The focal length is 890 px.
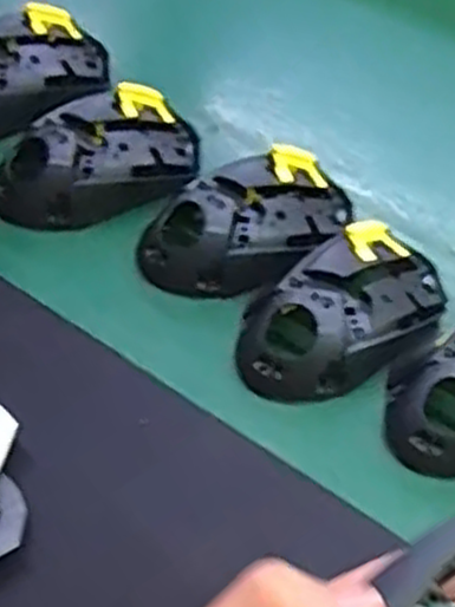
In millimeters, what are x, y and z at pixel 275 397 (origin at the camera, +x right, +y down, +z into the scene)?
(24, 47, 433)

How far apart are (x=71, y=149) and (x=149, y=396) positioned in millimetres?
162

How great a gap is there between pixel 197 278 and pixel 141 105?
125 millimetres

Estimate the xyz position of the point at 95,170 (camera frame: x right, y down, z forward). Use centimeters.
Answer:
(-7.1, -6.9, 49.6)

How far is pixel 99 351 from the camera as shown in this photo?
42.4 cm

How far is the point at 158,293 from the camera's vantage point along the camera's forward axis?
1.567ft

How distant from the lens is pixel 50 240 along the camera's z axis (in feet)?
1.655

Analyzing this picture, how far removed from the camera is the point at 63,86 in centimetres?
55.0

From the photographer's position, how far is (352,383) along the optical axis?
0.435m

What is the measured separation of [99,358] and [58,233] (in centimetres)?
11.1

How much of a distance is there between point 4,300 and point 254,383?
128 mm

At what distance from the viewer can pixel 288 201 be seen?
479 millimetres

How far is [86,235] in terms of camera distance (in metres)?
0.503

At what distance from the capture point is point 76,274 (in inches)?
19.51

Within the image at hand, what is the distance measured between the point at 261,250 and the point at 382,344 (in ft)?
0.267

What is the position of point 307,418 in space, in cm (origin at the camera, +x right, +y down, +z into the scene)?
(3.9, 5.7, 43.1)

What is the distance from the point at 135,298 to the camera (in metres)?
0.480
